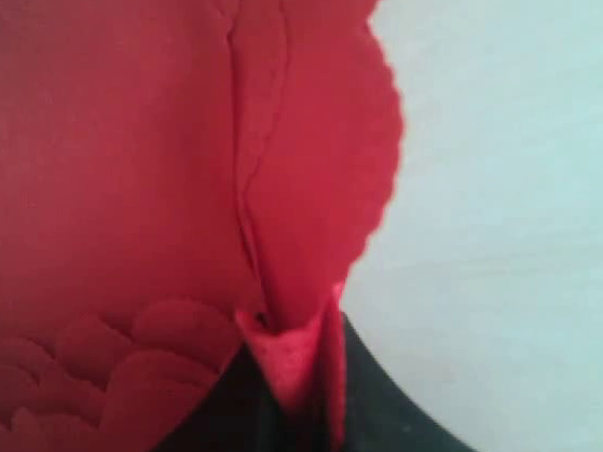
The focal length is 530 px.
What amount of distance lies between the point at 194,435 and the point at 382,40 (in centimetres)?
8.9

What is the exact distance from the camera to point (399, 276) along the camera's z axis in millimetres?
134

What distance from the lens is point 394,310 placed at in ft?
0.450

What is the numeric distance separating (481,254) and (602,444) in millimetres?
56

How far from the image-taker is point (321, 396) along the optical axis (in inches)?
3.34

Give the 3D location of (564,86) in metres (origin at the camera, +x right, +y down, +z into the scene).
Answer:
(0.055, -0.029, 0.112)

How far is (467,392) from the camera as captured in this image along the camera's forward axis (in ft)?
0.455

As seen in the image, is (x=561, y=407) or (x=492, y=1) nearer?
(x=492, y=1)

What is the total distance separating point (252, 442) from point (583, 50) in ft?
0.324

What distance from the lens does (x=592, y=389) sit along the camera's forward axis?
0.426 ft

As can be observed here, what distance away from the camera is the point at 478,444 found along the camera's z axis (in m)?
0.142

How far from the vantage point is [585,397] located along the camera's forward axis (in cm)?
13.1

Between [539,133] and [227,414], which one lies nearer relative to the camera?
[227,414]

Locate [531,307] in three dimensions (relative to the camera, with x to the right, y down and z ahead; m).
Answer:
(0.054, 0.019, 0.128)

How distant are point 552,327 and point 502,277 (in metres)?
0.016

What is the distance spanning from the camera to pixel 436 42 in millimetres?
116

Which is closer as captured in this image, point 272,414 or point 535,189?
point 272,414
